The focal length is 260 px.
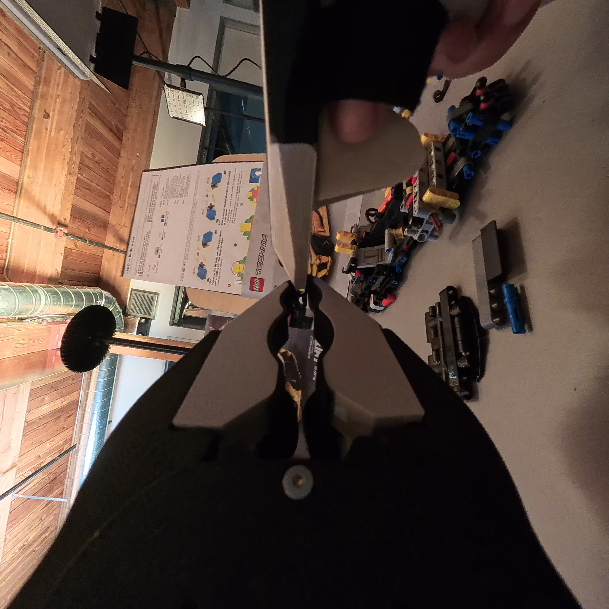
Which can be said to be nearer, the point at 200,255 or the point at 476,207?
the point at 476,207

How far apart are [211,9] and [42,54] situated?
2.685 metres

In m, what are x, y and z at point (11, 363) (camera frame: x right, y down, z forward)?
(-2.343, 0.475, 2.041)

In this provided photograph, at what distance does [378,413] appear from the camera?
0.066 m

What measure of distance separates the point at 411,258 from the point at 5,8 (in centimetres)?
81.5

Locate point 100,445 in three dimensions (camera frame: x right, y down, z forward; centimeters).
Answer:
(-247.7, 171.8, 310.6)

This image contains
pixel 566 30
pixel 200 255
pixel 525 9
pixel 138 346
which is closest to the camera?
pixel 525 9

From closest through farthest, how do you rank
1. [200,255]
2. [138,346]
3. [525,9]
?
[525,9], [200,255], [138,346]

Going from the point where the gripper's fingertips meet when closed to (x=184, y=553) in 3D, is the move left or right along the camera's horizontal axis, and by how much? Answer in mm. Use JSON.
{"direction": "left", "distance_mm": 19}

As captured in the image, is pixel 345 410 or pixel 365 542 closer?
pixel 365 542

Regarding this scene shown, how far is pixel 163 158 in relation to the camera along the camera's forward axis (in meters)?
3.837

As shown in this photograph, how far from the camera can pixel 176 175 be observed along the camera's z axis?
2.020 feet

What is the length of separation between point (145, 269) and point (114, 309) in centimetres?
275.5

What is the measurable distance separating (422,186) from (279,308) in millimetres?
148

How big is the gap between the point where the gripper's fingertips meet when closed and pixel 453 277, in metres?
0.104

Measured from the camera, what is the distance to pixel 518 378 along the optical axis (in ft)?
0.382

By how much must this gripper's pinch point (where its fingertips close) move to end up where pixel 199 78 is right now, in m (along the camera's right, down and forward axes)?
(-0.270, -0.569, 0.507)

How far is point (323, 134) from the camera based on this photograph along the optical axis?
8.9 cm

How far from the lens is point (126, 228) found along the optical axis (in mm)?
3735

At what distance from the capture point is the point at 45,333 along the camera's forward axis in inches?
91.79

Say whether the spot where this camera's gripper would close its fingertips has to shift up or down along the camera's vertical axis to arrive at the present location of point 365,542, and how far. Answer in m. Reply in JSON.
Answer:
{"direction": "down", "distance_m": 0.054}

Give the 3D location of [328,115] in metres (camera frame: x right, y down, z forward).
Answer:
(0.008, -0.064, 0.087)

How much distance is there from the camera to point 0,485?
8.001ft

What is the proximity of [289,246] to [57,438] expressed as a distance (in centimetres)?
499.4

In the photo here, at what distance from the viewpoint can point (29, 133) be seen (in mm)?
2434

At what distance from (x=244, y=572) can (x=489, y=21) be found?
0.532 feet

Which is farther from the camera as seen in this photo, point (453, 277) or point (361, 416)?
point (453, 277)
